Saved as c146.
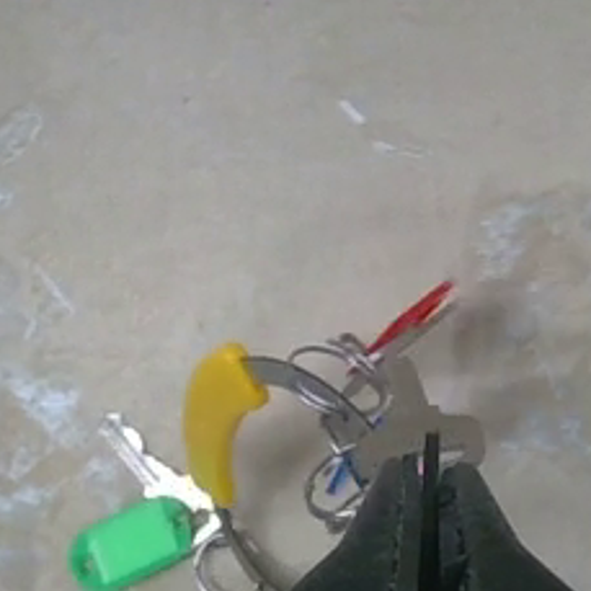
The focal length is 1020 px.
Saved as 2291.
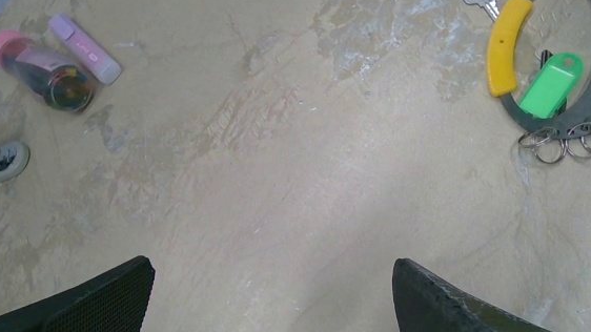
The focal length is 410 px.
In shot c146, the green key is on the left.
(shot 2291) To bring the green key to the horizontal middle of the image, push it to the left.
